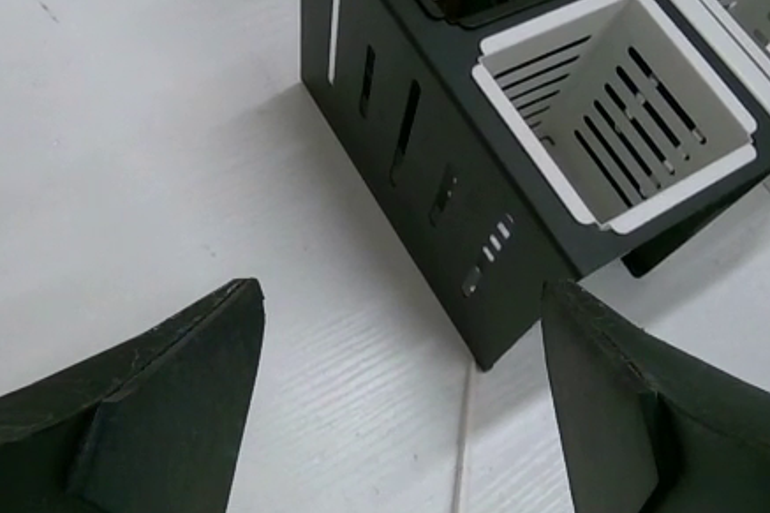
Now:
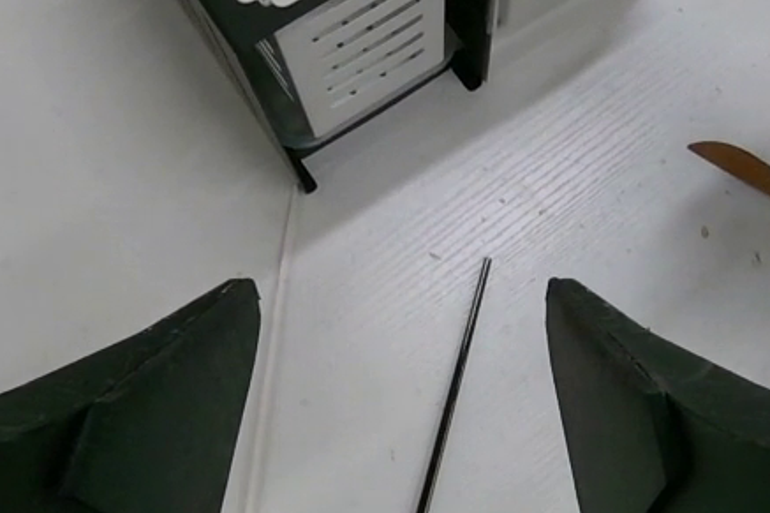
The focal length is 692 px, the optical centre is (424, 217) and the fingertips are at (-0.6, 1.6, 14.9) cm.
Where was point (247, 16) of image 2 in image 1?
[585, 239]
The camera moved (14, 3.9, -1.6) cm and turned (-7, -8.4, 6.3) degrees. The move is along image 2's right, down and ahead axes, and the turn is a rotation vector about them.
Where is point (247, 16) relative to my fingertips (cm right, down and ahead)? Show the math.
Match in image 1: (585, 239)
Lens distortion: small
Corrected for the turn = (585, 239) rotated by (7, 8.4, -6.3) degrees = (694, 129)
Parallax in x = 694 − 247 = 447 px
Pixels from centre = 694 − 424 = 270 px
Depth = (focal length × move right − pixels from centre × move ahead) ÷ parallax = (692 × 14 − 270 × (-1.6)) ÷ 447 = (9688 − (-432)) ÷ 447 = 10120 ÷ 447 = 22.6 cm
Right of the camera = (x − centre x) × depth ÷ focal length = (247 − 424) × 22.6 ÷ 692 = -5.8 cm
Down from the camera = (y − centre y) × depth ÷ focal length = (16 − 217) × 22.6 ÷ 692 = -6.6 cm
Offset = (right, down, depth) − fingertips = (-5.8, -6.6, 22.6) − (-0.6, 1.6, 14.9) = (-5.2, -8.2, 7.7) cm
Between the fingers? no
